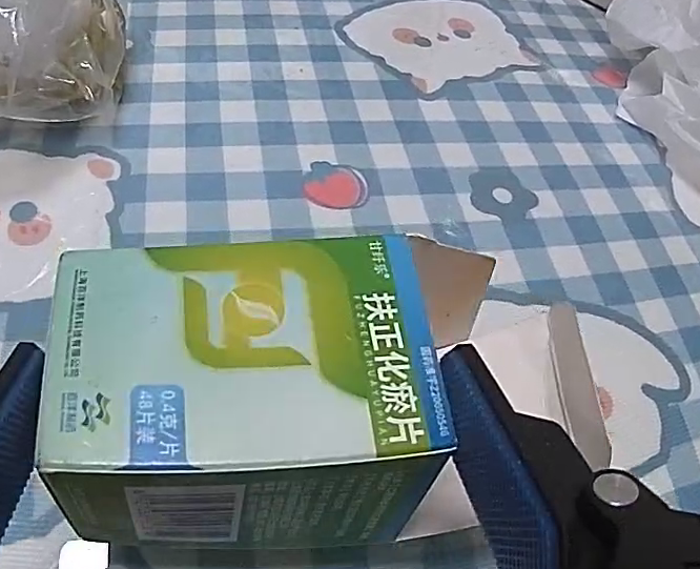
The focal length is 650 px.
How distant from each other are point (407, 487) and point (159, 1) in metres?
0.291

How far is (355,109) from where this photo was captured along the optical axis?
0.914ft

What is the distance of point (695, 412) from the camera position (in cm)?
20.9

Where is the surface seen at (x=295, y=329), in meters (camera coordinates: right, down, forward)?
(-0.010, 0.009, 0.122)

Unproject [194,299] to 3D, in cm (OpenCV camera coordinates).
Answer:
(-2.9, 0.3, 12.2)

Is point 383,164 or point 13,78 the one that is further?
point 383,164

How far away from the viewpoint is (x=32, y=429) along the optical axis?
0.334 ft

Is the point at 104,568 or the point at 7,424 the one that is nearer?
the point at 7,424

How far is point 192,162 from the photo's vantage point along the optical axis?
24.4 centimetres

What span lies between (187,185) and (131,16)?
0.423 feet

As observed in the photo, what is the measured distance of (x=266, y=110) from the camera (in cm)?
26.9

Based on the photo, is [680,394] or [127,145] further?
[127,145]

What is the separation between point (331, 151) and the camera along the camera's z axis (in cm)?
25.9

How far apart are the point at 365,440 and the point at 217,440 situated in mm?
25

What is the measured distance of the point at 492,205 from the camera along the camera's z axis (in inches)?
10.02

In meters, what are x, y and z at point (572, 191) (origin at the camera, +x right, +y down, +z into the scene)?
(0.097, -0.037, 0.267)

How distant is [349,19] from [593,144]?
143mm

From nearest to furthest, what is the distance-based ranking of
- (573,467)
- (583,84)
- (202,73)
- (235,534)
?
(573,467) < (235,534) < (202,73) < (583,84)

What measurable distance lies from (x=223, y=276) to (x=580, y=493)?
0.078 meters

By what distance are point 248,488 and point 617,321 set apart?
0.551 ft

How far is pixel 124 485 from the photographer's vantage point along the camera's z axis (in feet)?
0.343

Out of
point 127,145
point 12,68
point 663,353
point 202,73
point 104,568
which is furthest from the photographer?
point 202,73

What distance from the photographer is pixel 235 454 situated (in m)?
0.106
